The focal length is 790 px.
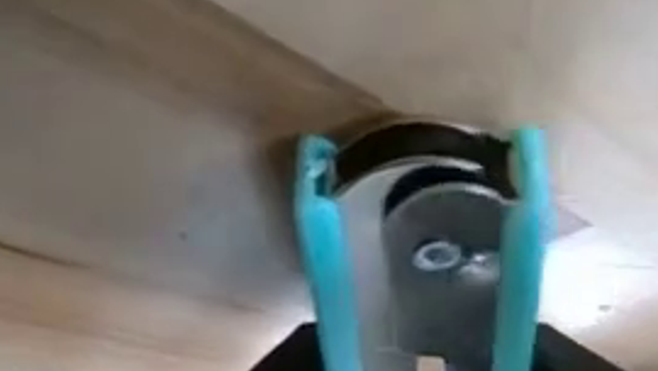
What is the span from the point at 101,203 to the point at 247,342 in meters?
0.047

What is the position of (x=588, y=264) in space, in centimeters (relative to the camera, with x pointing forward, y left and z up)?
(10.4, -3.5, -1.1)

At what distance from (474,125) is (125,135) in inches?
1.27

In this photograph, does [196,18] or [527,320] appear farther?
[527,320]

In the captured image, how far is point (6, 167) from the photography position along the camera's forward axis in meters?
0.076

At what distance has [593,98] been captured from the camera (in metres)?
0.072

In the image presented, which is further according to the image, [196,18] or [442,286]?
[442,286]

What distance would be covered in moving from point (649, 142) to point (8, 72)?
0.060 meters

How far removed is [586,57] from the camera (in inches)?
2.62

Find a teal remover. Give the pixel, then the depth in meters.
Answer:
[420, 255], 0.082 meters

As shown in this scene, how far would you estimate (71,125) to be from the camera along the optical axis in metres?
0.071

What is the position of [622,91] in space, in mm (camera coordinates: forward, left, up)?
(71, -27, 8)

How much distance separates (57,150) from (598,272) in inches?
2.80

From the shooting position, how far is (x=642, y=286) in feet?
0.368

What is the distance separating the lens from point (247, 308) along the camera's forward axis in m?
0.110

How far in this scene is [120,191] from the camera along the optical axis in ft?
0.266

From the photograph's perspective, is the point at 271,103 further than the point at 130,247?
No

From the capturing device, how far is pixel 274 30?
62 mm
